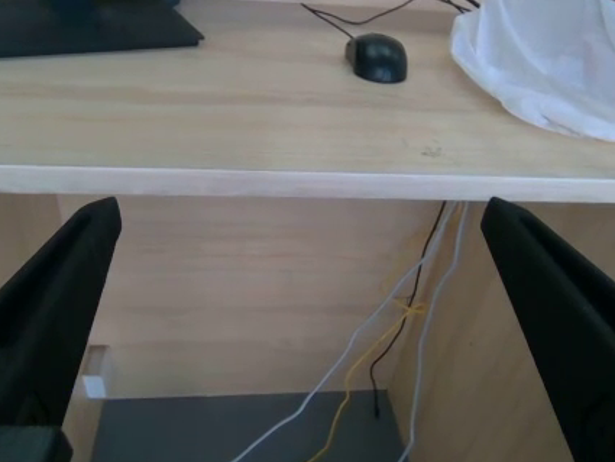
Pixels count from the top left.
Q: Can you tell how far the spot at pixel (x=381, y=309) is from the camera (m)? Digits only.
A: 1.047
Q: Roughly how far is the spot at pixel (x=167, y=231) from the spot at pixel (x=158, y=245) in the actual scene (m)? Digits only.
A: 0.041
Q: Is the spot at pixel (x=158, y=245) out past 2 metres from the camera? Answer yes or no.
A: no
